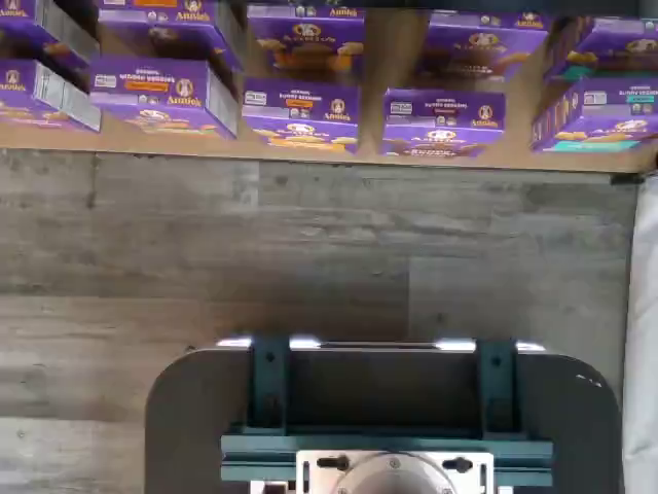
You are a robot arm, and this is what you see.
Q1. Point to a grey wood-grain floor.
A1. (308, 247)

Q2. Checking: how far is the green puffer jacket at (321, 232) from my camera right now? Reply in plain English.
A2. This photo doesn't show any green puffer jacket.

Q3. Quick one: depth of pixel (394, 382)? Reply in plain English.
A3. It's 666 millimeters away.

